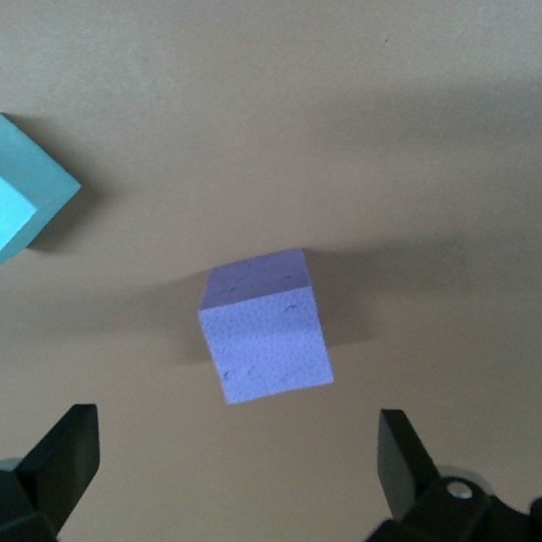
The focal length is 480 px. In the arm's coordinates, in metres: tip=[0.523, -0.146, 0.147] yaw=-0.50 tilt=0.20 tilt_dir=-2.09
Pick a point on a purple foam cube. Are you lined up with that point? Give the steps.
Purple foam cube: at (258, 309)
Going straight down, the gripper lands at: (250, 318)
Error right in the image ≈ 0.004 m
Error up in the image ≈ 0.005 m
Image right, in the arm's axes = (cos(yaw), sin(yaw)) = (cos(-0.50), sin(-0.50)) = (0.878, -0.479)
Image up, in the arm's axes = (-sin(yaw), cos(yaw)) = (0.479, 0.878)
Move = error right × image right + error up × image up = 0.004 × (0.878, -0.479) + 0.005 × (0.479, 0.878) = (0.006, 0.002) m
Goal = tip + move = (0.523, -0.146) + (0.006, 0.002) = (0.529, -0.144) m
Distance to move = √(0.006² + 0.002²) = 0.006 m
Lined up (within 0.02 m)? 0.006 < 0.02, so yes
